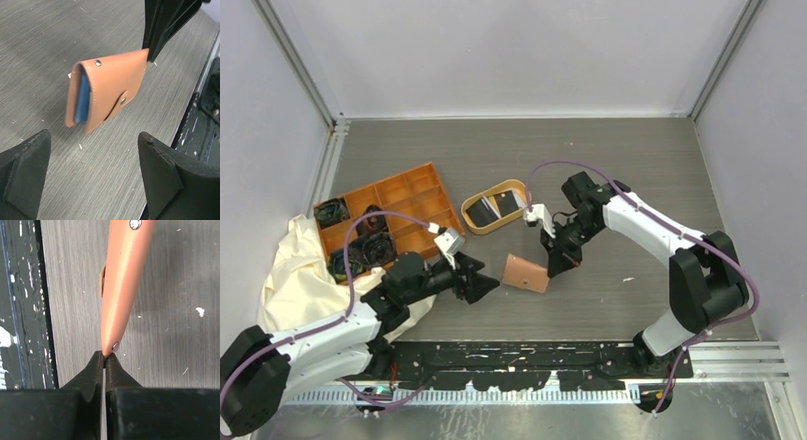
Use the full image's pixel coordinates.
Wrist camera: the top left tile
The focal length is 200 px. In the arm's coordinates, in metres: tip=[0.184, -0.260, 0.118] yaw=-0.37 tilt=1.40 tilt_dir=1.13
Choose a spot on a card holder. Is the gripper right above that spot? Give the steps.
Card holder: at (109, 89)
Going straight down, the gripper lands at: (60, 165)
Offset right in the picture ≈ 0.017 m
Offset up in the picture ≈ 0.050 m
Picture right, in the arm's axes = (cos(yaw), sin(yaw)) = (cos(-0.37), sin(-0.37)) = (0.932, -0.362)
Picture up, in the arm's axes = (-sin(yaw), cos(yaw)) = (0.362, 0.932)
Move = offset right × picture right + offset up × picture up = 0.017 × (0.932, -0.362) + 0.050 × (0.362, 0.932) = (0.034, 0.040) m
Target = tip + move = (0.184, -0.260) + (0.034, 0.040) = (0.218, -0.220) m
Length of the move = √(0.034² + 0.040²) = 0.052 m
Lined up (within 0.02 m)? 0.052 ≥ 0.02, so no
